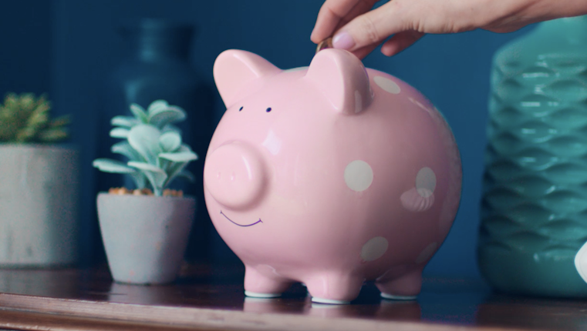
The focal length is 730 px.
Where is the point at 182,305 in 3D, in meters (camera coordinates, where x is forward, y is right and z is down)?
(0.58, -0.09, 0.11)

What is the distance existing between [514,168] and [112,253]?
448 millimetres

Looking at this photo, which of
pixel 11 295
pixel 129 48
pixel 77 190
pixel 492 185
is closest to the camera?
pixel 11 295

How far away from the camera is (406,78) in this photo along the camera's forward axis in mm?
1166

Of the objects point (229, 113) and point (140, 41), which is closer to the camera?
point (229, 113)

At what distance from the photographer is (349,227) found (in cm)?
60

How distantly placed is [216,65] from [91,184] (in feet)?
2.48

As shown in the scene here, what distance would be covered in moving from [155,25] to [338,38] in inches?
17.6

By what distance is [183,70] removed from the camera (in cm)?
113

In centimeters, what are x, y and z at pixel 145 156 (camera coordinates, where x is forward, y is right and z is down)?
(80, -16, -1)

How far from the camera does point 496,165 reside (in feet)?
2.63

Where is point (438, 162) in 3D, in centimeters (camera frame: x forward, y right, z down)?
(65, 13, 0)

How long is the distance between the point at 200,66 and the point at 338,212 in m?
0.78

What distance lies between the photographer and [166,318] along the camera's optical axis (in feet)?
1.81

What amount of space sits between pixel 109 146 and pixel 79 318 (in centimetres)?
65

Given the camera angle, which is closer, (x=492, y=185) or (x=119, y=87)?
(x=492, y=185)

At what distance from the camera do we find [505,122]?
2.63 ft

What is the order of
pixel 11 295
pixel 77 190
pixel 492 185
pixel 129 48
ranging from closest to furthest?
pixel 11 295 < pixel 492 185 < pixel 77 190 < pixel 129 48

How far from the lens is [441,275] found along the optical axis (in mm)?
989

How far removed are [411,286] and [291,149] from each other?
0.63 feet

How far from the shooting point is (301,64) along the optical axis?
48.2 inches

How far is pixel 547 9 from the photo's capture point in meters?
0.64
